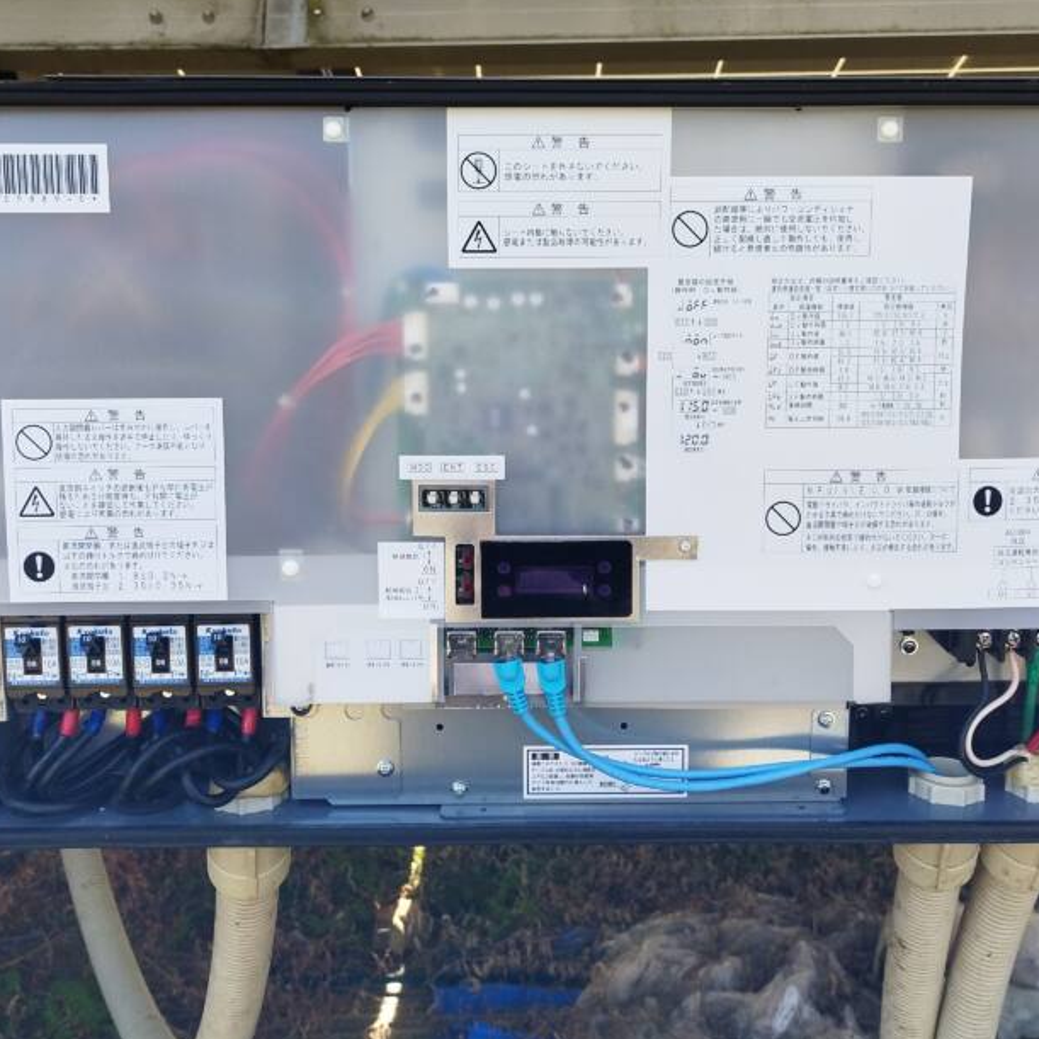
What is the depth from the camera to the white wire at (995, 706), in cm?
73.9
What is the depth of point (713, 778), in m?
0.709
